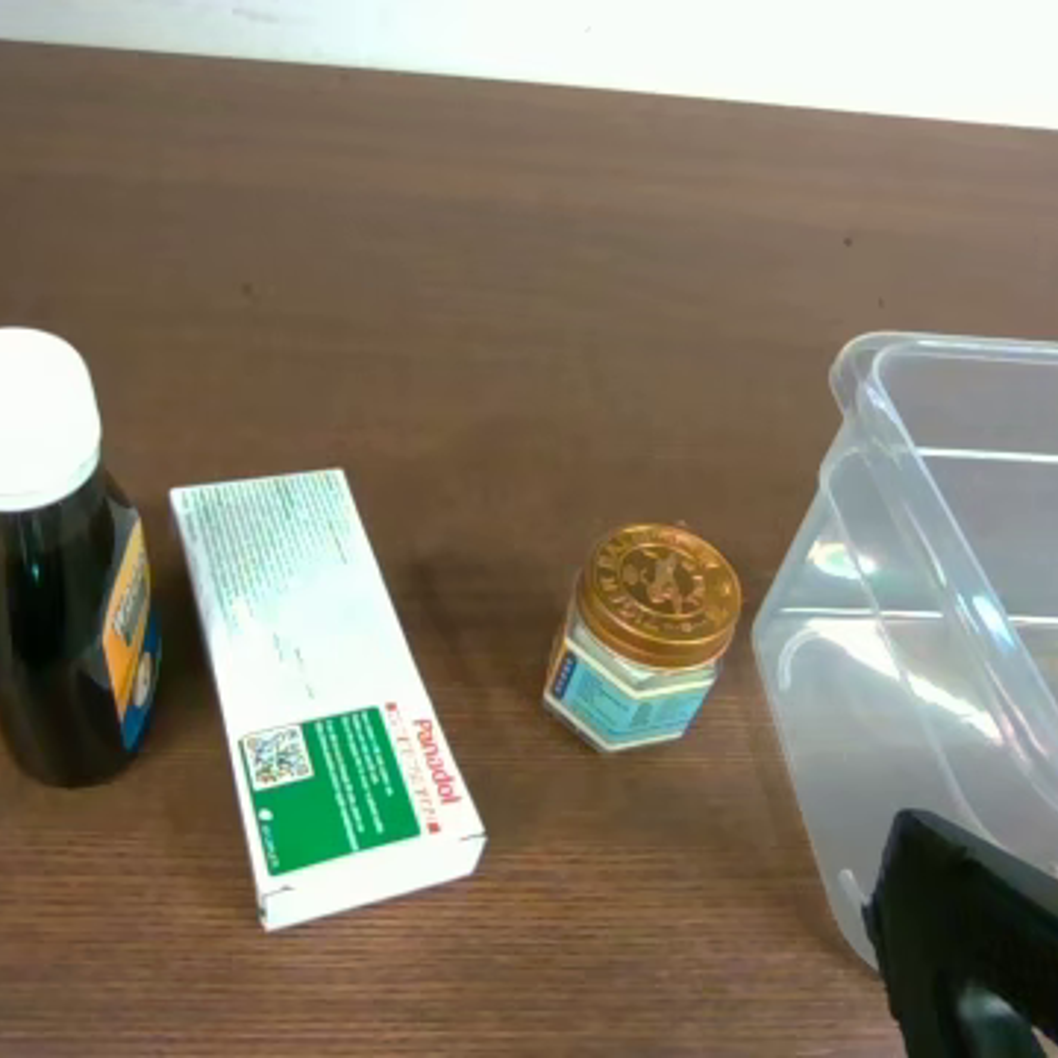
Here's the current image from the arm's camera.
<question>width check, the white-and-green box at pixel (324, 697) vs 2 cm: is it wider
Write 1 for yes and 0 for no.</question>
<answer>1</answer>
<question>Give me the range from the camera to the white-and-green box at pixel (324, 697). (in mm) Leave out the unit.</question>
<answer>228</answer>
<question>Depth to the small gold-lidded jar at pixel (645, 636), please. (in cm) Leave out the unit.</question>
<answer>22.7</answer>
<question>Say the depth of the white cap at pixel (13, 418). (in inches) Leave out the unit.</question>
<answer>6.7</answer>
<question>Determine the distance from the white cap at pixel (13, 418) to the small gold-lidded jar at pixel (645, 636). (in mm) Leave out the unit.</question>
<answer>145</answer>
